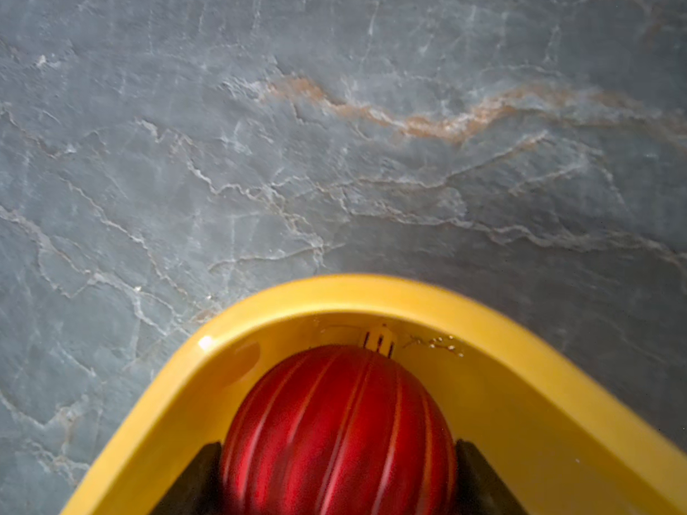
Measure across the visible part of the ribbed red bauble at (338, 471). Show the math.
True size ~ 4.8 cm
Opposite edges: (219, 471), (456, 471)
Apparent size = 456 - 219 = 237 px
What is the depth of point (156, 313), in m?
0.152
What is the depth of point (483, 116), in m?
0.119
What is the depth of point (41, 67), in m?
0.174
